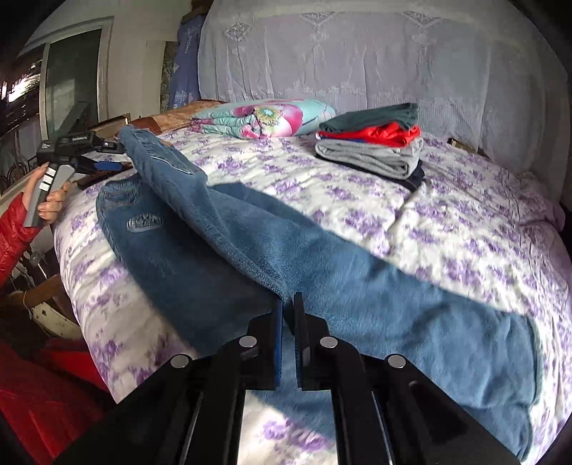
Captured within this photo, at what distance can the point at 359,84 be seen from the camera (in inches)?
26.13

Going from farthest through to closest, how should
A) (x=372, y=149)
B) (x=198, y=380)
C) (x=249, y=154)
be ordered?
(x=249, y=154) → (x=372, y=149) → (x=198, y=380)

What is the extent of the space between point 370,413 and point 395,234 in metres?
0.268

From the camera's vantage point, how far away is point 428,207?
349mm

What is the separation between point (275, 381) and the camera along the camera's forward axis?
0.066m

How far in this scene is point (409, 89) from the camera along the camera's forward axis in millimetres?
542

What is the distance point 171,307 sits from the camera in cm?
15.1

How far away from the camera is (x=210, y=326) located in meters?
0.142

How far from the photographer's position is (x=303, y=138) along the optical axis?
0.674 m

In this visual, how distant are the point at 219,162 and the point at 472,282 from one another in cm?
50.0

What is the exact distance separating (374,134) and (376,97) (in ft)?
1.393

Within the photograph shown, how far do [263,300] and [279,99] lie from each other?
855 mm

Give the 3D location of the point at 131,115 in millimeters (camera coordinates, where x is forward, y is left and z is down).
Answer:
(1208, 1253, -1036)

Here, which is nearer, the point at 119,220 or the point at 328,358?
the point at 328,358

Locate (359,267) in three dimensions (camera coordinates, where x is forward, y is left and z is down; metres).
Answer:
(0.192, -0.065, 0.021)

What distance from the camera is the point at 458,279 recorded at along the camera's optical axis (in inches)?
8.12

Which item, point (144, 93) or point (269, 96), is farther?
point (144, 93)
